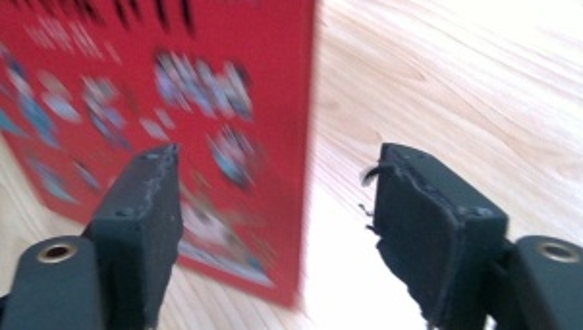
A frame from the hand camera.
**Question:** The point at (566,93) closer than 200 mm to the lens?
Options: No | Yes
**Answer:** No

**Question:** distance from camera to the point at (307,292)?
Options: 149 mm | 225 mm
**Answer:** 225 mm

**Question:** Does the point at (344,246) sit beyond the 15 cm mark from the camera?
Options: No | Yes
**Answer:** Yes

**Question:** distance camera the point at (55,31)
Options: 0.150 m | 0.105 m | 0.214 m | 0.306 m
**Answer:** 0.150 m

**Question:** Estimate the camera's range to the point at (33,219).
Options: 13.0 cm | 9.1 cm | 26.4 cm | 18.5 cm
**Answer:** 26.4 cm

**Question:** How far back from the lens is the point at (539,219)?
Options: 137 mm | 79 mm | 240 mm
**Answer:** 240 mm

